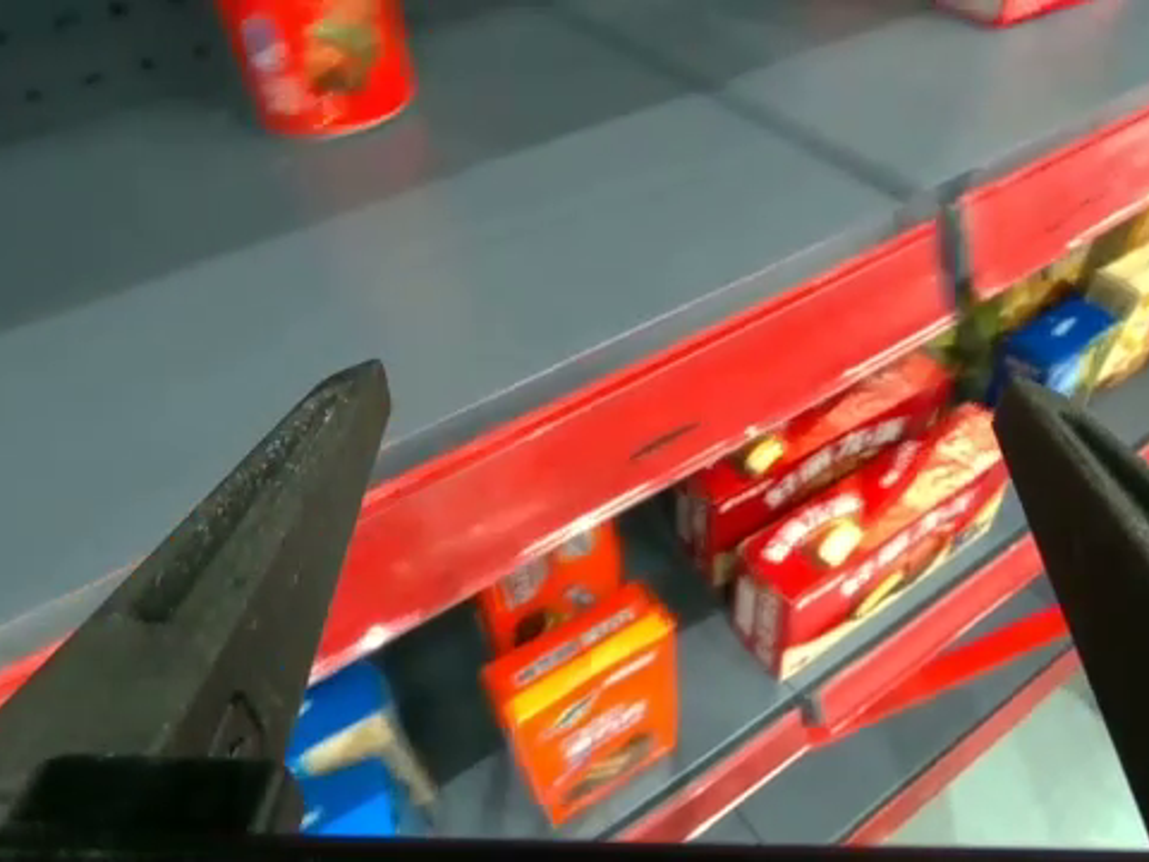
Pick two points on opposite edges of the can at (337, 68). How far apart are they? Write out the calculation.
Actual span: about 6.6 cm
Endpoints: (242, 68), (410, 68)
Apparent span = 410 - 242 = 168 px
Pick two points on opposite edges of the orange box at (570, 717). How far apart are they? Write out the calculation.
Actual span: about 10.1 cm
Endpoints: (515, 749), (673, 660)
Apparent span = sqrt((673 - 515)^2 + (749 - 660)^2) = 181 px
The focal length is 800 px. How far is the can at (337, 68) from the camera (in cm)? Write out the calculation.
Depth = focal length * actual span / apparent span = 800 * 6.6 / 168 = 31.4 cm
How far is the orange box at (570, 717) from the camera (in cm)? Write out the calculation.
Depth = focal length * actual span / apparent span = 800 * 10.1 / 181 = 44.6 cm
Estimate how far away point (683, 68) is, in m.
0.362
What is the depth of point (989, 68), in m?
0.342
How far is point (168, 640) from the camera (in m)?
0.076
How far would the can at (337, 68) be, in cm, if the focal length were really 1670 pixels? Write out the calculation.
Depth = focal length * actual span / apparent span = 1670 * 6.6 / 168 = 65.6 cm
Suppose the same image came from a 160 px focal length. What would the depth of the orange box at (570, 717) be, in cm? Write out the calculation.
Depth = focal length * actual span / apparent span = 160 * 10.1 / 181 = 8.9 cm
